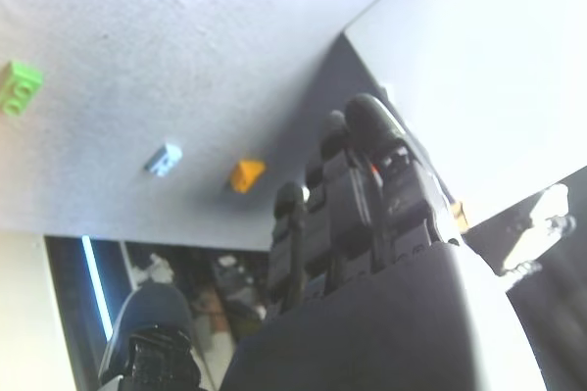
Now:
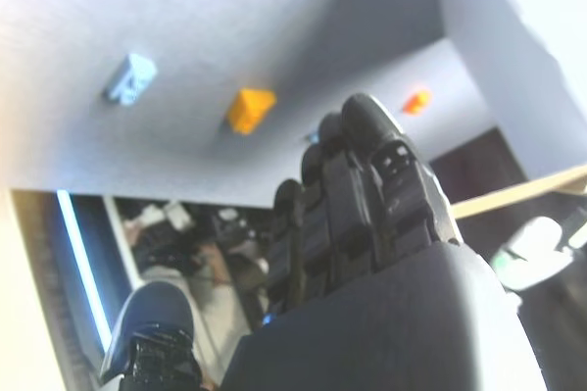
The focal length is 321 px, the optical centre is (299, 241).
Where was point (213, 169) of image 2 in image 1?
[217, 218]
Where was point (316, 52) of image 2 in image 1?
[292, 136]
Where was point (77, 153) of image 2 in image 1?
[118, 208]
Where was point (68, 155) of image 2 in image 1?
[111, 210]
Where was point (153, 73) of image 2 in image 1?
[179, 155]
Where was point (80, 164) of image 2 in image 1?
[119, 216]
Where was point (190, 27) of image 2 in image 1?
[206, 127]
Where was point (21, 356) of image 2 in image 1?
[46, 381]
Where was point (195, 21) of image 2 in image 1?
[209, 123]
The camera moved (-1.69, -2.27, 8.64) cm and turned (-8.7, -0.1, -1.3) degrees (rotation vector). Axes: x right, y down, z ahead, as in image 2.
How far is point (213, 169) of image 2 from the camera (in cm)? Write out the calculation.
Same point in image 1: (217, 218)
Lens distortion: small
Corrected for the turn = (217, 218) rotated by (8.7, 0.1, 1.3) degrees = (217, 166)
Parallax in x = 217 - 213 = 4 px, too small to triangulate
Depth by eye ~ 38.0 cm
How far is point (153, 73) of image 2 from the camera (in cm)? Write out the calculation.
Same point in image 1: (179, 155)
Lens distortion: small
Corrected for the turn = (179, 155) rotated by (8.7, 0.1, 1.3) degrees = (176, 97)
Parallax in y = 97 - 73 = 24 px
Pixels from centre = 97 - 241 = -144 px
Depth = (focal length * move down - pixels from centre * move ahead) / parallax = (321 * (-2.27) - (-144) * 8.64) / 24 = (-728.67 - (-1244.16)) / 24 = 515.49 / 24 = 21.5 cm
